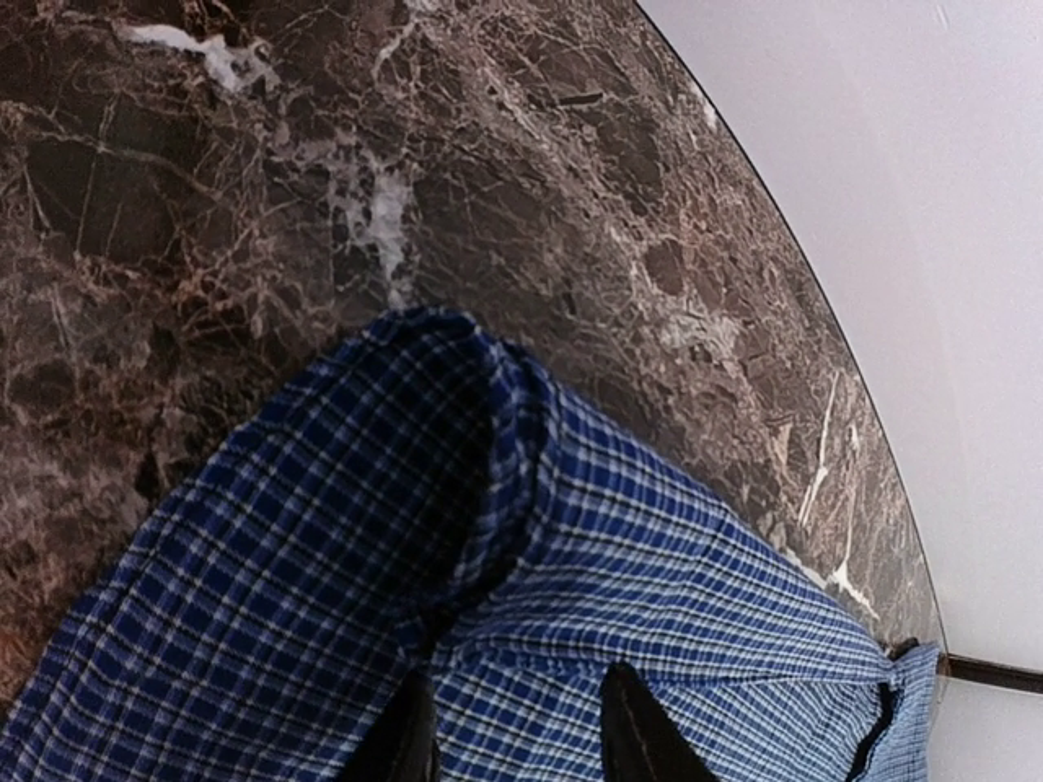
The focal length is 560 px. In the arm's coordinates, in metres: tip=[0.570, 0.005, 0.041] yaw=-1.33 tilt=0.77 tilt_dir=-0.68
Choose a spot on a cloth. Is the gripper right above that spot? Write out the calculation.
Cloth: pixel (426, 505)
Spot straight below the gripper: (476, 662)
Gap right in the picture ≈ -0.010 m
Gap up in the picture ≈ 0.034 m
Picture right, in the arm's axes = (cos(yaw), sin(yaw)) = (cos(-1.33), sin(-1.33)) = (0.238, -0.971)
Picture up, in the arm's axes = (-sin(yaw), cos(yaw)) = (0.971, 0.238)
Move = gap right * picture right + gap up * picture up = -0.010 * (0.238, -0.971) + 0.034 * (0.971, 0.238) = (0.031, 0.018) m
New position = tip + move = (0.570, 0.005) + (0.031, 0.018) = (0.601, 0.023) m
Distance to move = sqrt(0.031^2 + 0.018^2) = 0.036 m
Lined up (within 0.02 m)? 0.036 >= 0.02, so no
